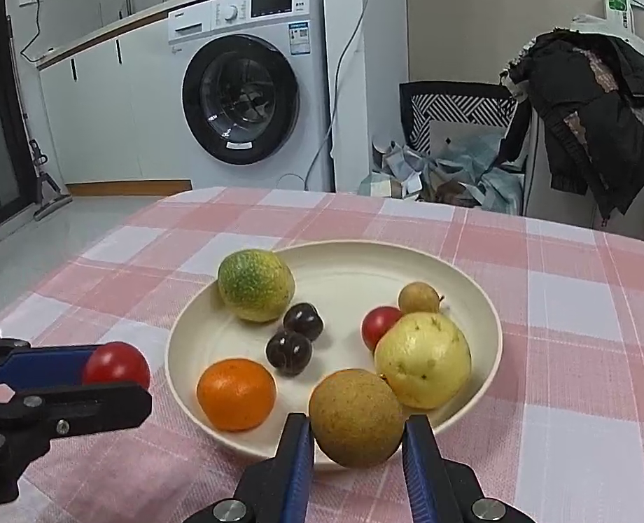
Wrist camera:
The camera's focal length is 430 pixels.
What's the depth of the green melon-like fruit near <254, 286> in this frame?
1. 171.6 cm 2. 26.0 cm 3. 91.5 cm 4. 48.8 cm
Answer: 2
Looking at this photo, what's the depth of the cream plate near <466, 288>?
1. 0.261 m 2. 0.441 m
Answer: 1
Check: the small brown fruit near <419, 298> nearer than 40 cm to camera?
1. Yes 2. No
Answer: 1
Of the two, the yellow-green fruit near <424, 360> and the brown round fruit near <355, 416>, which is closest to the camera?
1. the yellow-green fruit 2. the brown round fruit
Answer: 2
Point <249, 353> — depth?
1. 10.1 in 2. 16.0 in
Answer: 1
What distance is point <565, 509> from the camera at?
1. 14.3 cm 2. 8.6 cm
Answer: 1
